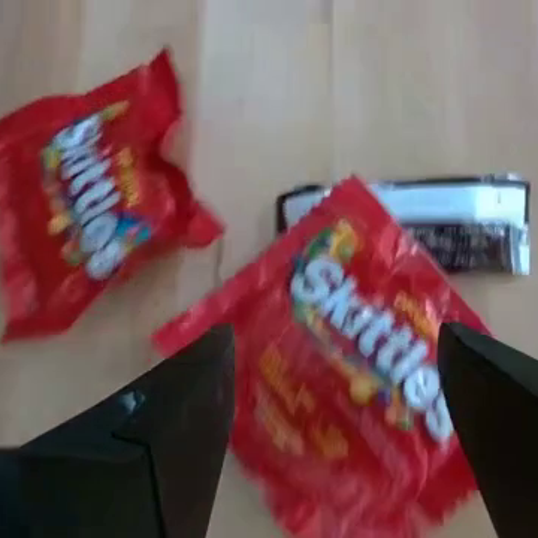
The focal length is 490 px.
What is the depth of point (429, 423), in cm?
12.3
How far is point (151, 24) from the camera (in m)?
0.171
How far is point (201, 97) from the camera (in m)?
0.161
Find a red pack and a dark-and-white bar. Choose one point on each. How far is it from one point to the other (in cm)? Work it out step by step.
Red pack: pixel (350, 359), depth: about 12.7 cm
Dark-and-white bar: pixel (456, 224), depth: about 13.6 cm
Difference in the image plane: about 4.7 cm
Depth difference = 13.6 - 12.7 = 0.9 cm
Distance = sqrt(difference in the image plane^2 + depth difference^2) = sqrt(4.7^2 + 0.9^2) = 4.8 cm
